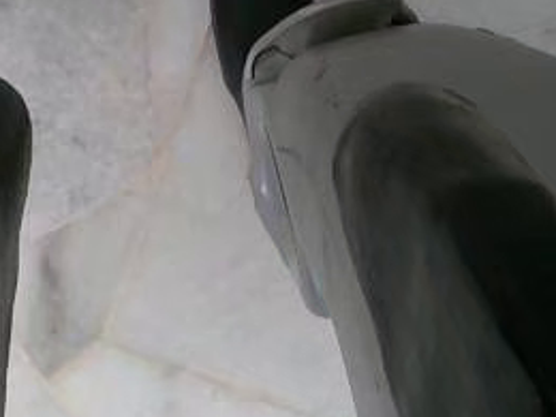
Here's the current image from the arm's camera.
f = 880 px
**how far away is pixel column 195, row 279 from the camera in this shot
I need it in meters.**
roughly 0.658 m

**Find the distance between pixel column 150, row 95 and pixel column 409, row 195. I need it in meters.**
roughly 0.542 m

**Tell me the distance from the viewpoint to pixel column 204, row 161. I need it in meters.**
roughly 0.632 m

